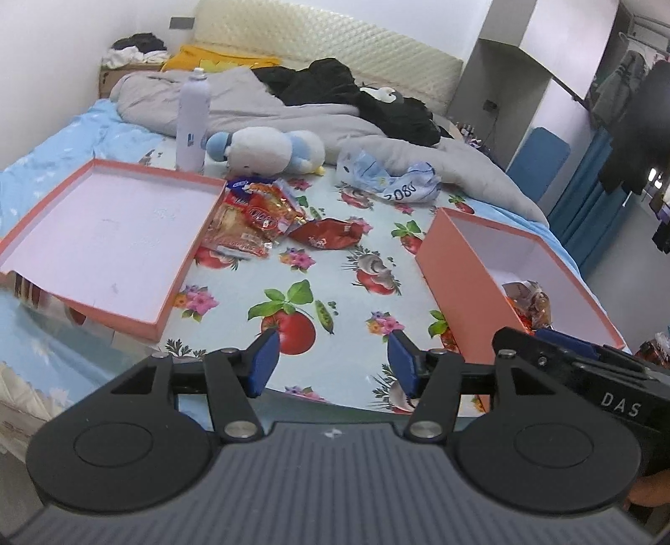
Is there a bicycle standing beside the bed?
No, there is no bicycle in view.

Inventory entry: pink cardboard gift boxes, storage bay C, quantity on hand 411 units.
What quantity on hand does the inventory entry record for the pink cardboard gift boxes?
The entry records 411 units on hand.

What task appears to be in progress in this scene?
Packaged items appear to be being packed into or unpacked from a pink box.

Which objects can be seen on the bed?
Pink box and lid, snack packets, plush toy, pale bottle, plastic bag, bedding

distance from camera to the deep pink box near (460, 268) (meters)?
~0.456m

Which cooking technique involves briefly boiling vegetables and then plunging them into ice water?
Blanching

